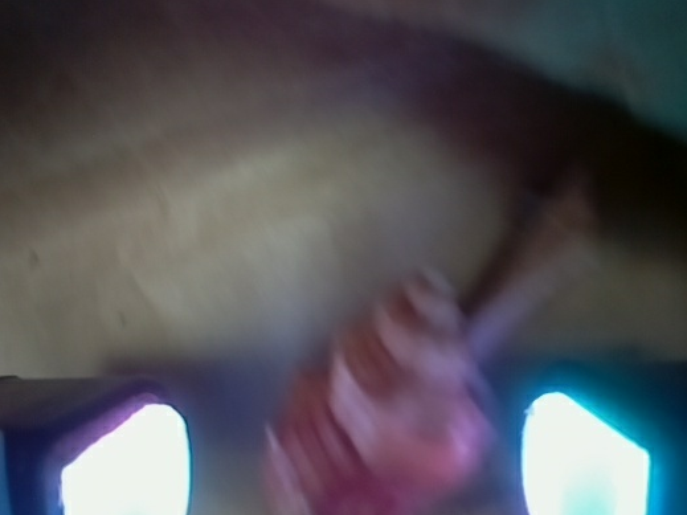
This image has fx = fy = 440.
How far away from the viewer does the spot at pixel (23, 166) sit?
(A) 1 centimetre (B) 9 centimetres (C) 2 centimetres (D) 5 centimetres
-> (B) 9 centimetres
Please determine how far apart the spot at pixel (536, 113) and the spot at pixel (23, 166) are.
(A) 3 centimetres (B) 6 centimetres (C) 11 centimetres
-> (C) 11 centimetres
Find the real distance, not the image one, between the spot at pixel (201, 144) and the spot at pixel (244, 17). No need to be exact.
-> 3 centimetres
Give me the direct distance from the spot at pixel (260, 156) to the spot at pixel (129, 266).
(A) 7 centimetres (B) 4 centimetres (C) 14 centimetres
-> (B) 4 centimetres
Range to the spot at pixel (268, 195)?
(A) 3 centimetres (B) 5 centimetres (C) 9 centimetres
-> (C) 9 centimetres
